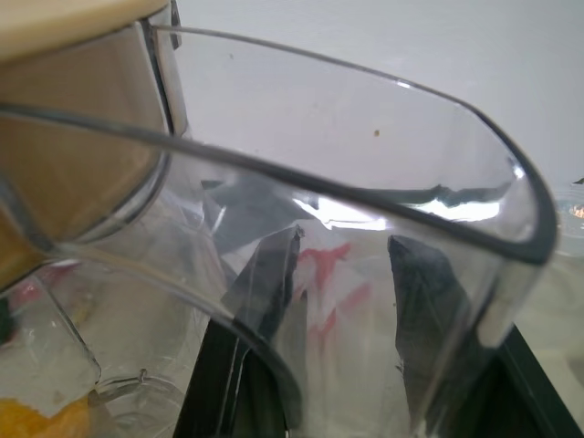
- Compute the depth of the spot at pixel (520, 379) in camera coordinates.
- 0.063 m
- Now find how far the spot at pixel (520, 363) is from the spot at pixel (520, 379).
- 0.003 m
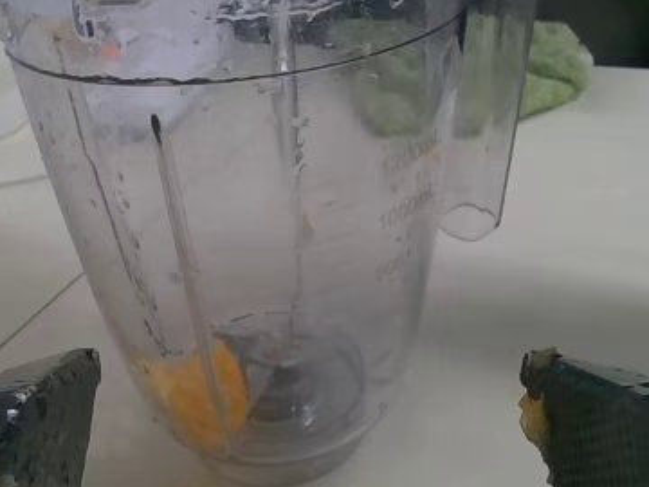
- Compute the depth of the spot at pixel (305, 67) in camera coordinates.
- 0.153 m
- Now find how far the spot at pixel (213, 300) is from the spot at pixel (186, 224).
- 0.025 m
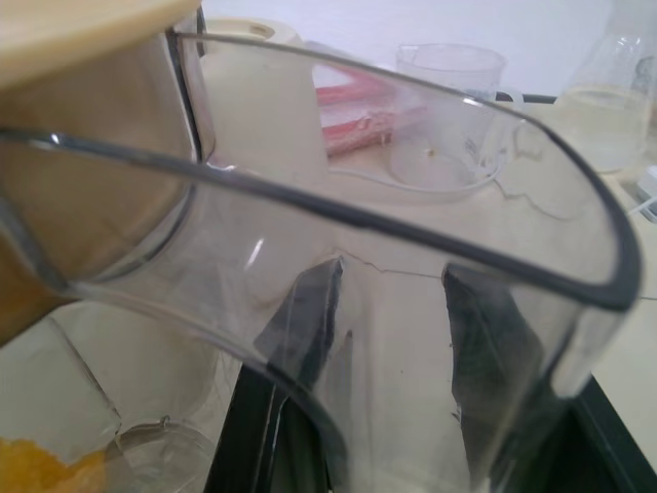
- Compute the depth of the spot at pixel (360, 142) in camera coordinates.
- 0.356 m
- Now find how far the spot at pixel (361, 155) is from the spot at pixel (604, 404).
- 0.305 m
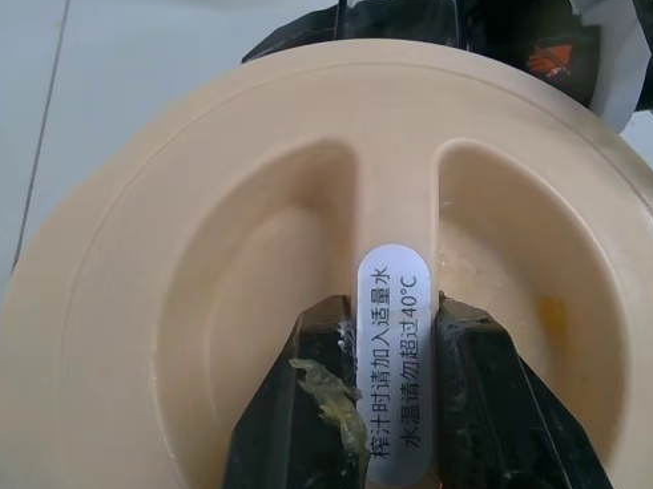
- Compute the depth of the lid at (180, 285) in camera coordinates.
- 0.099 m
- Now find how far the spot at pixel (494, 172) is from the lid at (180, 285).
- 0.067 m
